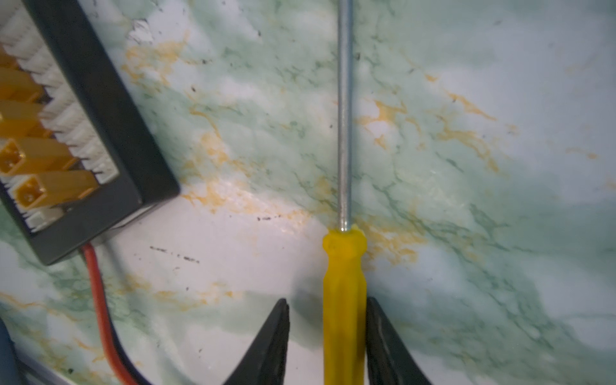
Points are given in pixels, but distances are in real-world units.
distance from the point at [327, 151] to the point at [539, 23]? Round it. 8 cm
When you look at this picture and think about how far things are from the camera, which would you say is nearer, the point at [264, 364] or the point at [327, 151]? The point at [264, 364]
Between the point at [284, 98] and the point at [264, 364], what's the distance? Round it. 9 cm
